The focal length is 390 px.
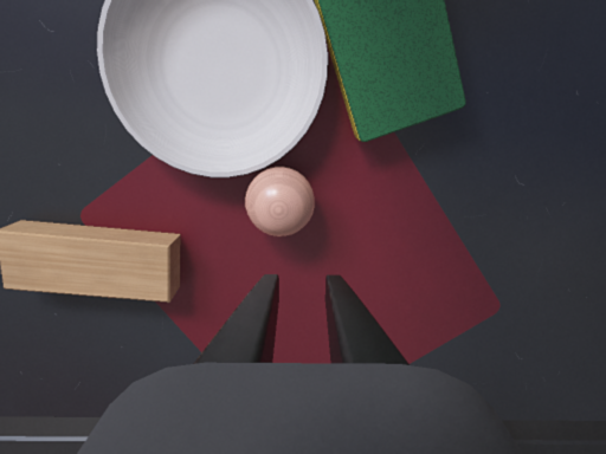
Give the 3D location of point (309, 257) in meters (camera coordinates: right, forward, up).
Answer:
(0.005, 0.301, -0.023)

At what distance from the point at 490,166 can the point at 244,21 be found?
0.199m

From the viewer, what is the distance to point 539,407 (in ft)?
1.136

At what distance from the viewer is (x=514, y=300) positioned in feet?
1.034

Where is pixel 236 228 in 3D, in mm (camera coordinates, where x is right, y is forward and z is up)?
(-51, 294, -1)

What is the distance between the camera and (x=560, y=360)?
0.332 metres

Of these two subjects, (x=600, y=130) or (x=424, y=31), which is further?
(x=600, y=130)

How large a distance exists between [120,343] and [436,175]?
286 millimetres

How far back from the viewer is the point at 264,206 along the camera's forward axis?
24.3 cm

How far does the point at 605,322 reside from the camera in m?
0.322

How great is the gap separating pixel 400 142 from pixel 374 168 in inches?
1.01

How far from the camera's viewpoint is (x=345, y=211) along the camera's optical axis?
0.955 ft

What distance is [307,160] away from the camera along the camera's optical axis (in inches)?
11.01

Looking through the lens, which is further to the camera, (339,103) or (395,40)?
(339,103)

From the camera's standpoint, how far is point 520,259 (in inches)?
12.00

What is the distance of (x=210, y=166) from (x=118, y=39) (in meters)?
0.093

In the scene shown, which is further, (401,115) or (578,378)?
(578,378)

